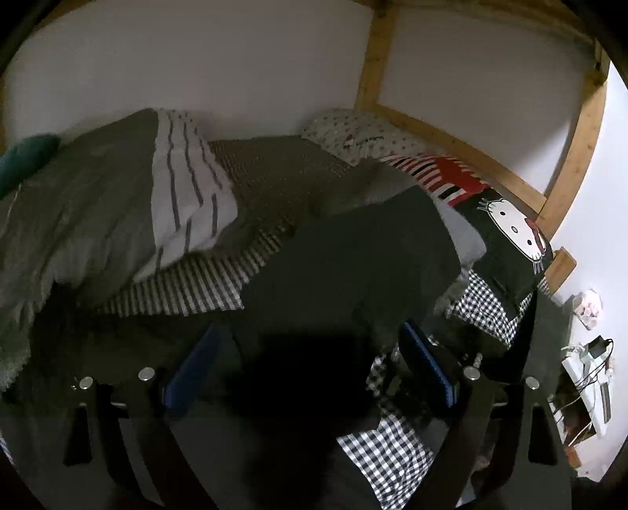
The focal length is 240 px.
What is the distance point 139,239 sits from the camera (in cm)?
35.6

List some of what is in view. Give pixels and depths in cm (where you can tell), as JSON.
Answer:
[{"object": "striped white panel", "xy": [188, 188], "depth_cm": 42.0}, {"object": "spotted pillow", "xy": [353, 133], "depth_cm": 89.3}, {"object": "black-and-white checked sheet", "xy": [388, 450], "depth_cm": 23.1}, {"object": "dark garment", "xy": [349, 267]}, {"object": "teal cushion", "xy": [28, 161]}]

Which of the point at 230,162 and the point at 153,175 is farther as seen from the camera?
the point at 230,162

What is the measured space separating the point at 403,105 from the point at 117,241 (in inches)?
50.91

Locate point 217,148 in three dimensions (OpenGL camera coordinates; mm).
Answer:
(-396, 469, -880)

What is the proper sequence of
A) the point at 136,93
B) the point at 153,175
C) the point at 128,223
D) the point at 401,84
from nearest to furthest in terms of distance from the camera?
1. the point at 128,223
2. the point at 153,175
3. the point at 136,93
4. the point at 401,84

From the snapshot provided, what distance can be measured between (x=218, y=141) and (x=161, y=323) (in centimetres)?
95.5

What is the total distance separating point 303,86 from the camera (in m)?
1.005

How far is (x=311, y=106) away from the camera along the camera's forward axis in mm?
1106

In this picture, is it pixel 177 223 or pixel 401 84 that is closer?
pixel 177 223

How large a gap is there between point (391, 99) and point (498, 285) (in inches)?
42.75

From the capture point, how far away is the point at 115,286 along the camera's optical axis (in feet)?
1.076

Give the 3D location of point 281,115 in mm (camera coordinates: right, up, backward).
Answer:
(-158, 737, -1062)

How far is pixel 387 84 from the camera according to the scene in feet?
3.336

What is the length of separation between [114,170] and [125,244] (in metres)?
0.266

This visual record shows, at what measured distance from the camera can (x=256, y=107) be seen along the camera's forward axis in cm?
97.4

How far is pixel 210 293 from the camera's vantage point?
380mm

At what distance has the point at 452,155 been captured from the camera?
2.780 feet
